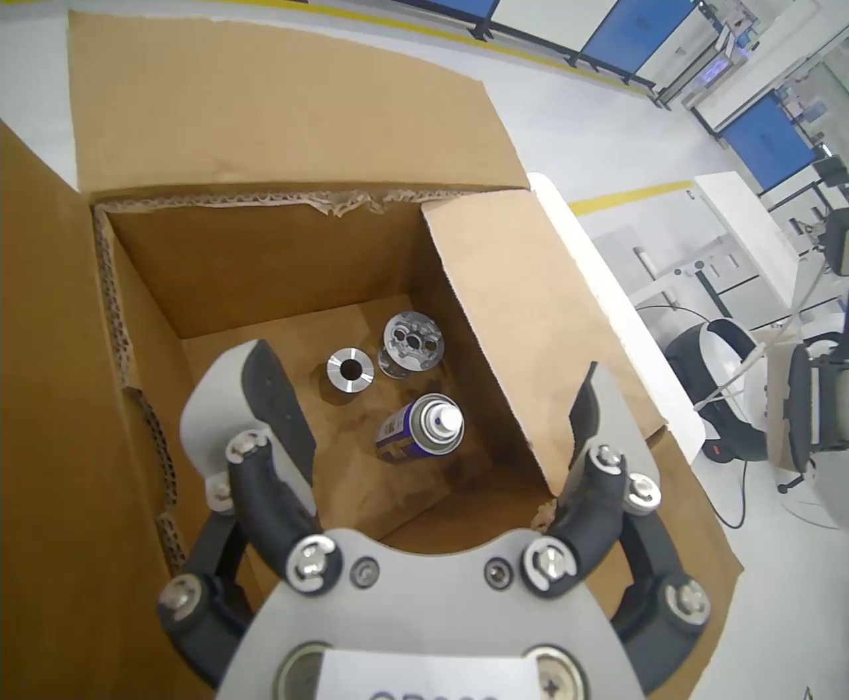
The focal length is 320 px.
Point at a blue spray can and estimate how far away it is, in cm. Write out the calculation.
Pixel: (418, 431)
Edge pixels: (414, 400), (423, 457)
Apparent span = sqrt((423 - 414)^2 + (457 - 400)^2) = 58 px
Real span ≈ 4.0 cm
Distance from the camera = focal length * real span / apparent span = 320 * 4.0 / 58 = 22.1 cm
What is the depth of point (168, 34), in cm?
15.4
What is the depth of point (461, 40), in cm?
219.8
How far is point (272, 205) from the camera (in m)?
0.18
